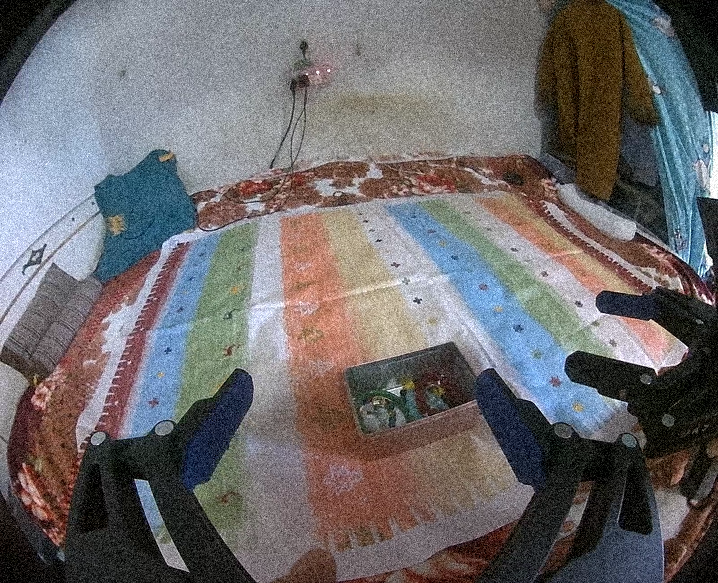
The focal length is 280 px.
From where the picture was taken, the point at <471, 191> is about 36.9 inches away.
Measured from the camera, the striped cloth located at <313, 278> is 21.6 inches away.
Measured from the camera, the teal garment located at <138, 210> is 28.1 inches away.
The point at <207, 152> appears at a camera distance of 35.0 inches.
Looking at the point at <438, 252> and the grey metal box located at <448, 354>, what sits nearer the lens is the grey metal box located at <448, 354>.
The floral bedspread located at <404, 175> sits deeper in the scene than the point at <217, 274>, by 16.2 inches.
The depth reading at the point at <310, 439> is 11.4 inches.
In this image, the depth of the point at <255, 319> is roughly 17.9 inches.
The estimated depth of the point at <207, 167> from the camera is 36.6 inches.
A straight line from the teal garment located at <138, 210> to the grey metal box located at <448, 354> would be 42.1 inches long.
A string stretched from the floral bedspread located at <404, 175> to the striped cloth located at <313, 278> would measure 26.0 inches.
